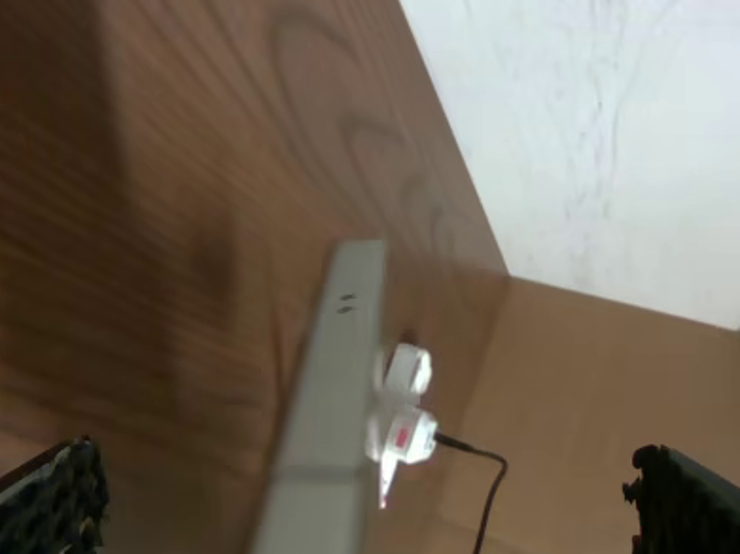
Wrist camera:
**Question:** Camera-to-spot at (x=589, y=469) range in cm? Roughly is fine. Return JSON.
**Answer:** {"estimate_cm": 92}

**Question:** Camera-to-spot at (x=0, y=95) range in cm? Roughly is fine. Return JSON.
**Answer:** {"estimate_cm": 20}

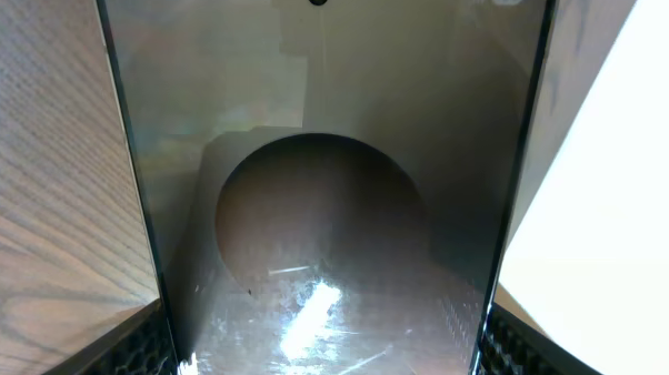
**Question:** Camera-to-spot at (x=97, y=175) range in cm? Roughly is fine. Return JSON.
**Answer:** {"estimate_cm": 19}

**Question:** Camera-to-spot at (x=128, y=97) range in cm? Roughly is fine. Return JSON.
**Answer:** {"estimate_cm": 7}

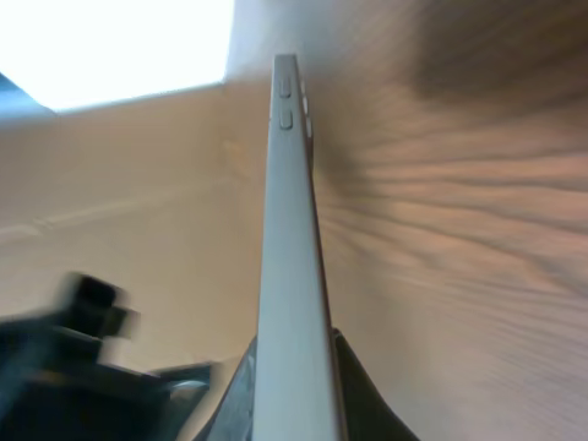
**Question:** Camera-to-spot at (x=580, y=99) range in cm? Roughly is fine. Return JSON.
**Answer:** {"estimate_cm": 11}

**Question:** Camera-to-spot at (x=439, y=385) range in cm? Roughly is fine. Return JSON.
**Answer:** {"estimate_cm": 22}

